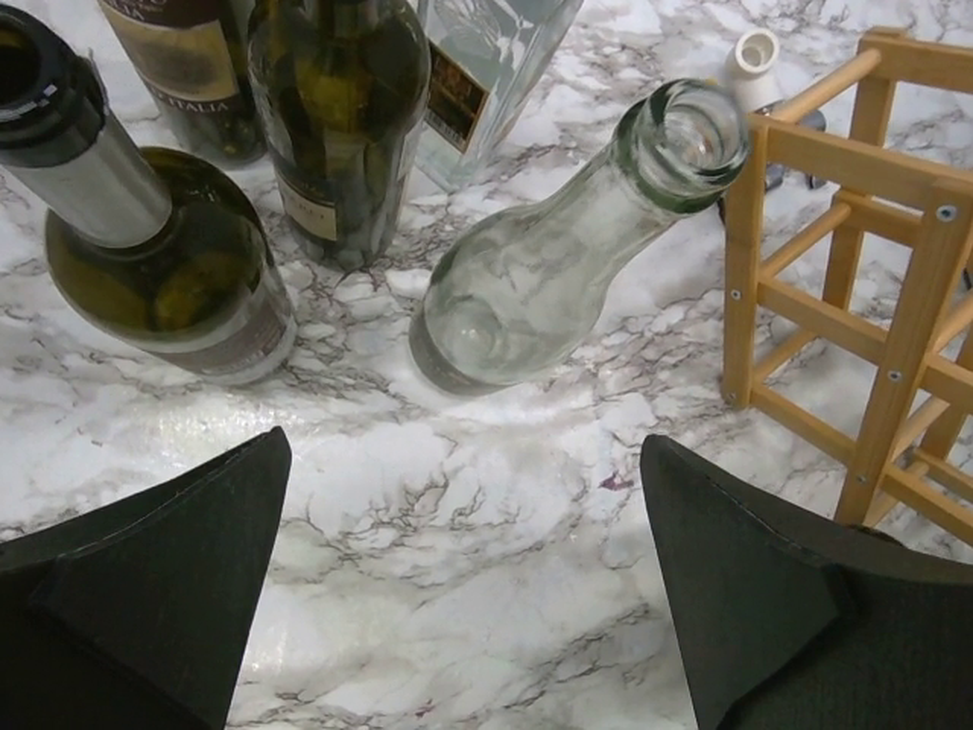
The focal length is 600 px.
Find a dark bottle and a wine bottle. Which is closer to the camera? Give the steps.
Dark bottle: at (184, 46), depth ≈ 28.0 cm
Wine bottle: at (160, 257), depth ≈ 19.2 cm
Compare the depths: 19.2 < 28.0
Closer to the camera: wine bottle
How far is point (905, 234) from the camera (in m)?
0.393
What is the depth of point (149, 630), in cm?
8.9
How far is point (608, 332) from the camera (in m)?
0.459
